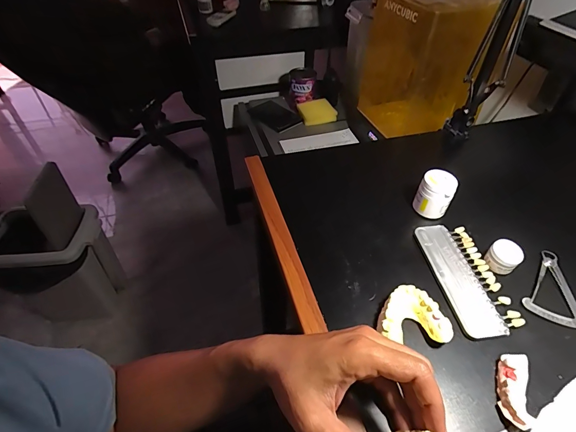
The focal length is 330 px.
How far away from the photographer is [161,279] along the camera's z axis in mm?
1300

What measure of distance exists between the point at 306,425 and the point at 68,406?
0.221 meters

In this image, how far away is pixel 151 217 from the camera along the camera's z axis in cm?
153.9

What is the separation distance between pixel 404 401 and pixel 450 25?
0.638 m

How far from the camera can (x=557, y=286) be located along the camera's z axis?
1.204ft

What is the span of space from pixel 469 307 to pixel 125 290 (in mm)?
1273

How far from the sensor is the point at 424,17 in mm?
618

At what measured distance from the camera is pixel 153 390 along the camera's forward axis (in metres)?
0.342

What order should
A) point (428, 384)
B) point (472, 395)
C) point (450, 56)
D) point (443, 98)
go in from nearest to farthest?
point (428, 384) → point (472, 395) → point (450, 56) → point (443, 98)

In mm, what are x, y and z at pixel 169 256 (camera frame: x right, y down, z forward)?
(-474, 164, 1345)

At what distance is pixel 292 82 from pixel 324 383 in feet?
2.978

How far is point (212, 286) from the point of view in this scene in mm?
1281

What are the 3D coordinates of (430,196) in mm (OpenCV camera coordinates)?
(188, -25, 425)

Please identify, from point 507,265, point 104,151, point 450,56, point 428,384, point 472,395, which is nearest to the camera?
point 428,384

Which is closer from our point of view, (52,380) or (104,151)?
(52,380)

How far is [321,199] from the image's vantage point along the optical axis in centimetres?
59.3

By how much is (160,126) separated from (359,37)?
1303 millimetres

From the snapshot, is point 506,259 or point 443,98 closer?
point 506,259

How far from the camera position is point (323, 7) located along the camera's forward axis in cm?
123.5

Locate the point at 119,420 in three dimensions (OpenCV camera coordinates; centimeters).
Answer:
(-17.6, 21.4, 35.2)

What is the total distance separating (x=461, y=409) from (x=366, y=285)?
14.1 centimetres

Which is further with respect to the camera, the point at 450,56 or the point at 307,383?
the point at 450,56

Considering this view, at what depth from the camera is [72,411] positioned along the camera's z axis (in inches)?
11.91
